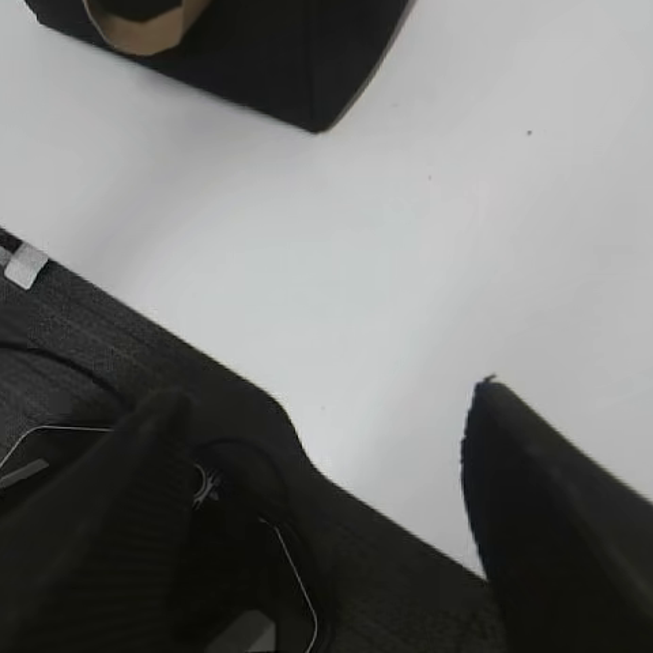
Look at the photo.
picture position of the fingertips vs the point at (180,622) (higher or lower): Higher.
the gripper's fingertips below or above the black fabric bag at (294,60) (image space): Below.
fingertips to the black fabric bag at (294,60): 305 mm.
